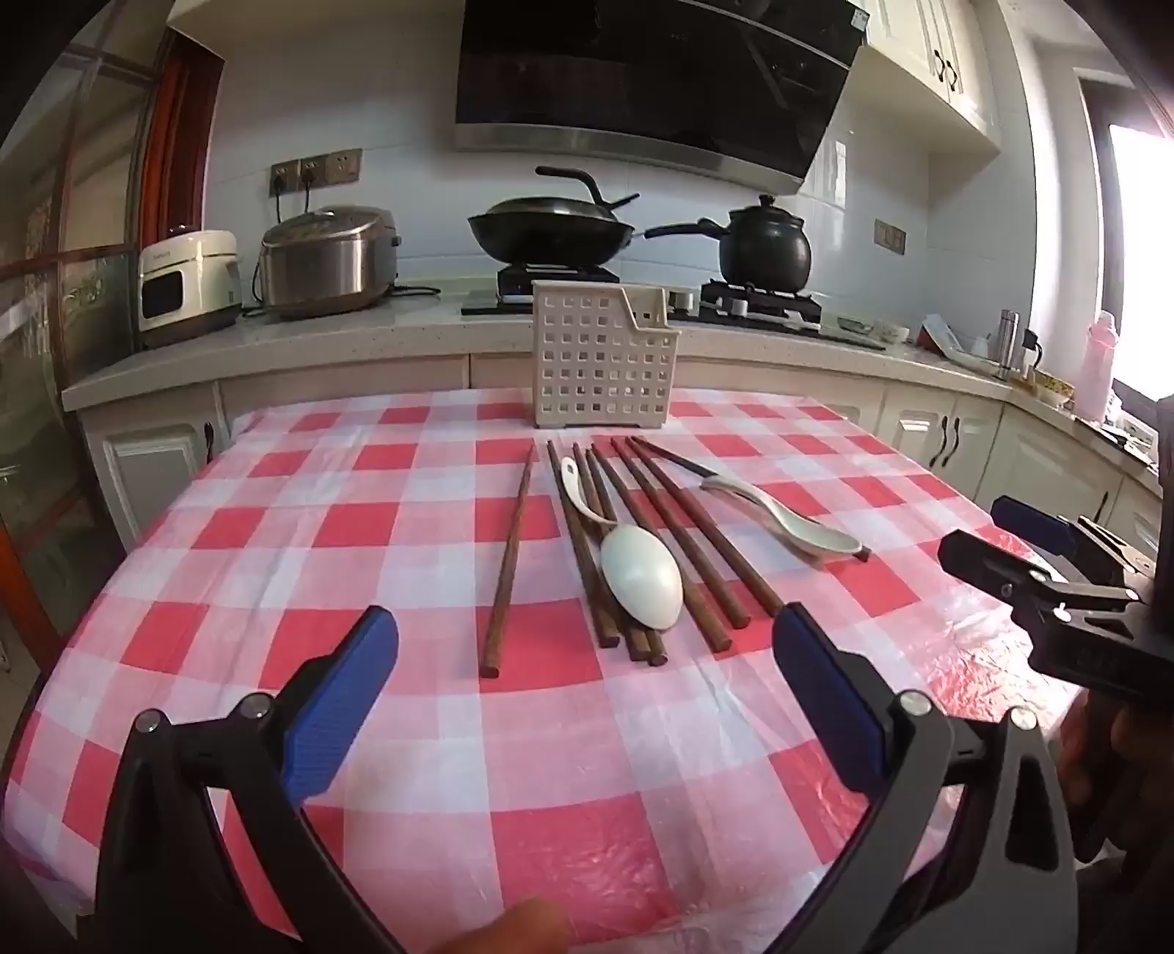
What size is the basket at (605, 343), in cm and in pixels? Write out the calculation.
True size: about 14.4 cm
Edge pixels: (534, 354), (675, 355)
Size in pixels = sqrt((675 - 534)^2 + (355 - 354)^2) = 141 px
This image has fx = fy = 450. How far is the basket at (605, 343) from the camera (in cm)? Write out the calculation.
Depth = focal length * true size / size in pixels = 450 * 14.4 / 141 = 46.0 cm
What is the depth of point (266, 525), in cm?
27.5
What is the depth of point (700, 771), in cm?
15.0
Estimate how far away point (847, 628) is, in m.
0.221
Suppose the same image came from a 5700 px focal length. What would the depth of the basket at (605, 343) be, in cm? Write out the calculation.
Depth = focal length * true size / size in pixels = 5700 * 14.4 / 141 = 582.1 cm
